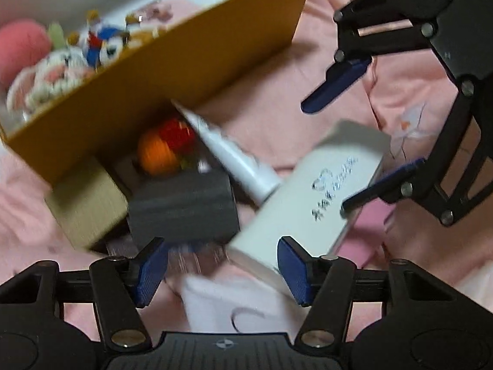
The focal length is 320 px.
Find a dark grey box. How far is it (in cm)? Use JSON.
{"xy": [184, 212], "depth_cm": 20.6}
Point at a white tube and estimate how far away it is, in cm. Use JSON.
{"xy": [231, 156], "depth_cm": 23.5}
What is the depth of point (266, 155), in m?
0.28
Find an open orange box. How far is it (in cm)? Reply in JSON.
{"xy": [154, 82], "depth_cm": 23.7}
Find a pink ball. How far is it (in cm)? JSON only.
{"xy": [16, 50], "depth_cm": 25.8}
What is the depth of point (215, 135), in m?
0.24
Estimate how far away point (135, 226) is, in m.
0.21
